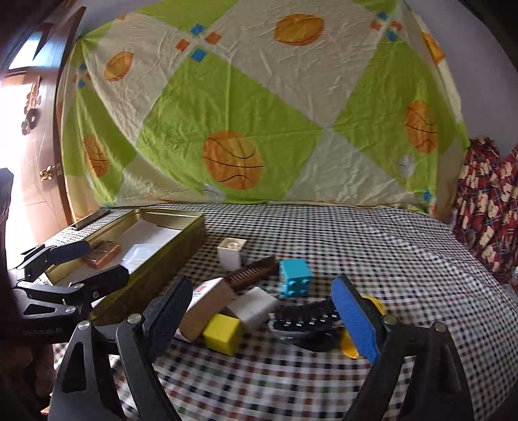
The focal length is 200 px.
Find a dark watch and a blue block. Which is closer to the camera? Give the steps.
Dark watch: at (304, 321), depth ≈ 15.4 cm
Blue block: at (295, 278), depth ≈ 22.1 cm
Comparison: 15.4 < 22.1
Answer: dark watch
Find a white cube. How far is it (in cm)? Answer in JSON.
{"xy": [231, 253], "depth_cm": 26.4}
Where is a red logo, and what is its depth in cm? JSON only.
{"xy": [207, 304], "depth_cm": 17.8}
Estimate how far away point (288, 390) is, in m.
0.121
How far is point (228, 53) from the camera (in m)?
0.366
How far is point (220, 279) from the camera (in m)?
0.205
